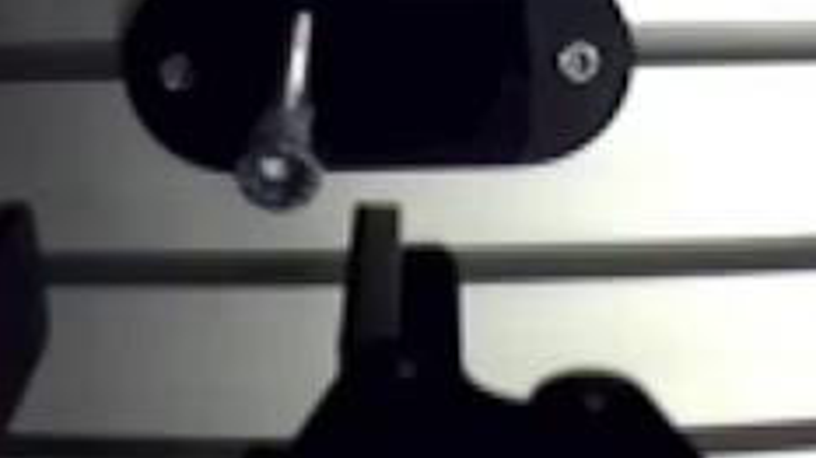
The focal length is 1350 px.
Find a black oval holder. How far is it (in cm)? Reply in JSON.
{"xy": [474, 36], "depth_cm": 26.1}
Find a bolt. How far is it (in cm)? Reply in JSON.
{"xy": [579, 57], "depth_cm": 26.8}
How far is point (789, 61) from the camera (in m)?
0.282
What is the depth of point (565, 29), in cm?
26.5
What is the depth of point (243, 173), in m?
0.232
